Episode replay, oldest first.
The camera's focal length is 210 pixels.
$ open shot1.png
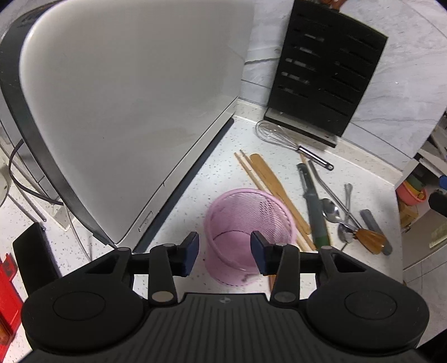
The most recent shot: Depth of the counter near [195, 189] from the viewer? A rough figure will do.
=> 33 cm
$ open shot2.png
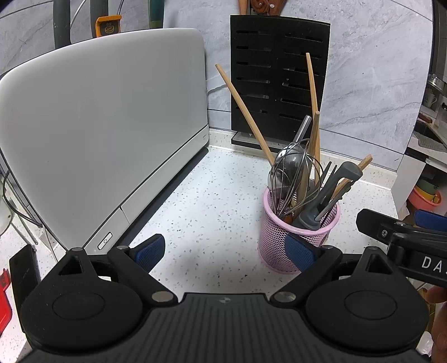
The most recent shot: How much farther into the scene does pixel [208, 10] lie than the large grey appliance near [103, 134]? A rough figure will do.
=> 9 cm
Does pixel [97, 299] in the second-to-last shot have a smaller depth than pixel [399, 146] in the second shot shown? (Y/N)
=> Y
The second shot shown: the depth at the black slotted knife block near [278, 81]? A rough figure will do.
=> 31 cm
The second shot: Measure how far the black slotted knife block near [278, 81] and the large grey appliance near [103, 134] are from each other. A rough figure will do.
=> 28 cm
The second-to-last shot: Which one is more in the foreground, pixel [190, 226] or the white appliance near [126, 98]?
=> the white appliance near [126, 98]
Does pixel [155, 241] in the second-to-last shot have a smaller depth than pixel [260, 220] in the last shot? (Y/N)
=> Y
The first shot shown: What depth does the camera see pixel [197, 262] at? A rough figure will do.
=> 26 cm
